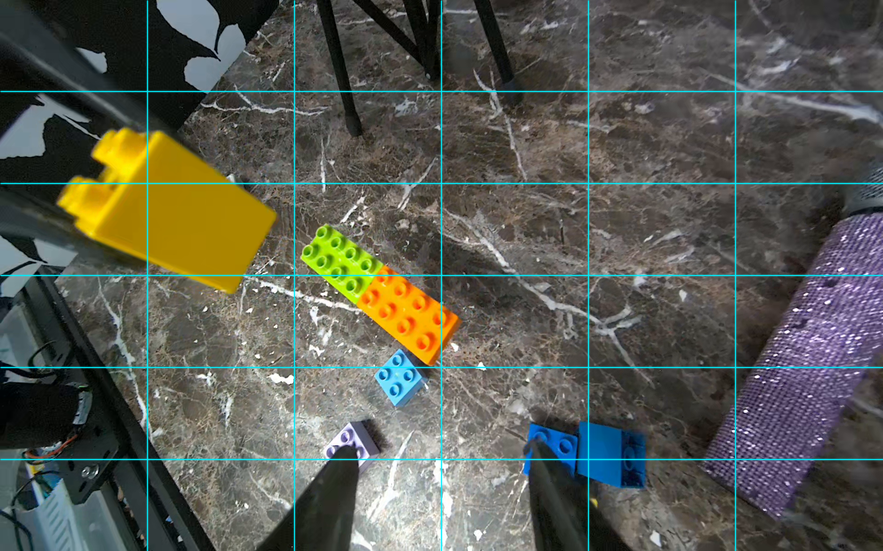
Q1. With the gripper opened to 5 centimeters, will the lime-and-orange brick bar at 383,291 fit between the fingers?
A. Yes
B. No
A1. A. Yes

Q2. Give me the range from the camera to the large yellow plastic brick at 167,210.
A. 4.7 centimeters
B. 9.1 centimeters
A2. B. 9.1 centimeters

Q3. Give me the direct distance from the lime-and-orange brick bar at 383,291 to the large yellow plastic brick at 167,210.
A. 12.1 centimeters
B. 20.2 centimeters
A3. A. 12.1 centimeters

